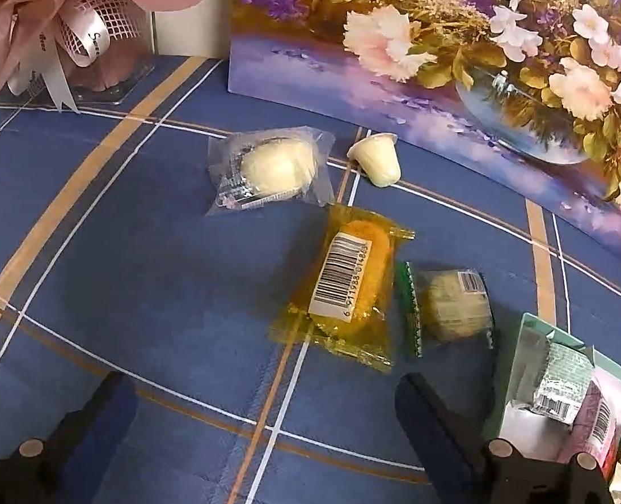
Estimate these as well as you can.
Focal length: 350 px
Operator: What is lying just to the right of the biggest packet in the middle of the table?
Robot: A small clear packet with green edges
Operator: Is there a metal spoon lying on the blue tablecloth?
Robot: No, there is no spoon on the tablecloth.
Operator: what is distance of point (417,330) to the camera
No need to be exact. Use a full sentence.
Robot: Judging by eye, point (417,330) is 225 millimeters from the camera.
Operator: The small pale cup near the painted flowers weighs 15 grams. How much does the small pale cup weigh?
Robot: The small pale cup weighs 15 grams.
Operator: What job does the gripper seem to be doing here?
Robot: Picking up or sorting snacks
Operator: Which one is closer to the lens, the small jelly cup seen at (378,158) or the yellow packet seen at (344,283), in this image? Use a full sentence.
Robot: In the comparison between the small jelly cup seen at (378,158) and the yellow packet seen at (344,283), the closer to the camera is the yellow packet.
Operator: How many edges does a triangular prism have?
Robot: Nine edges
